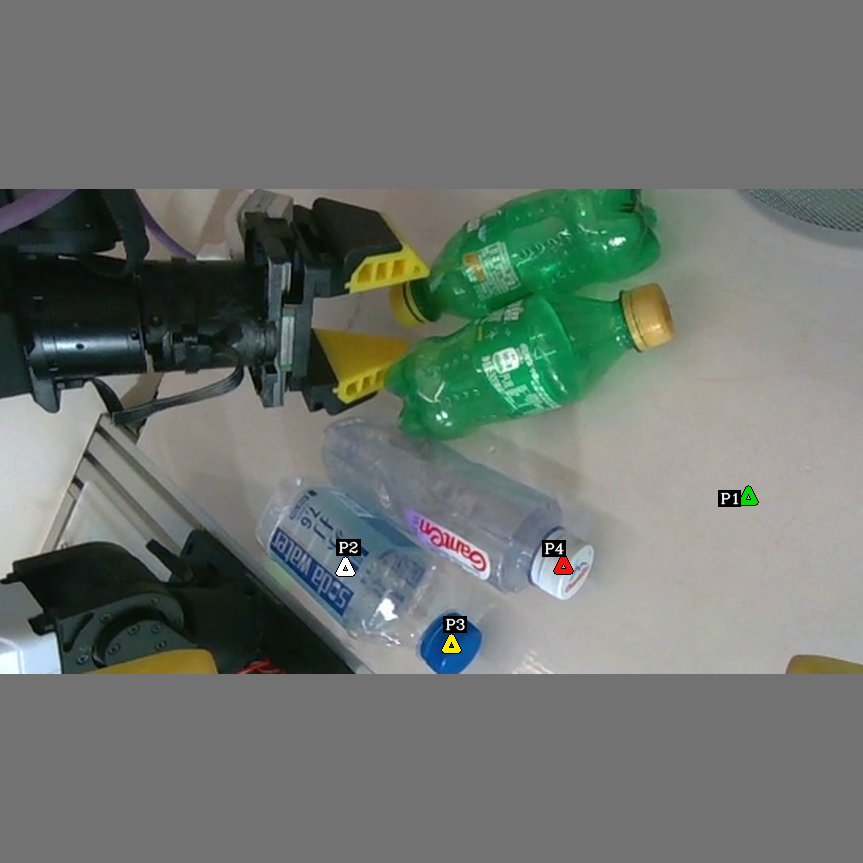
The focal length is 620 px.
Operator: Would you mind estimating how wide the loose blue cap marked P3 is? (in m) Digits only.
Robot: 0.03
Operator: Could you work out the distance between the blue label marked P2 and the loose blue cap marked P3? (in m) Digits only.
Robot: 0.07
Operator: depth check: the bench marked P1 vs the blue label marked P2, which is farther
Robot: blue label
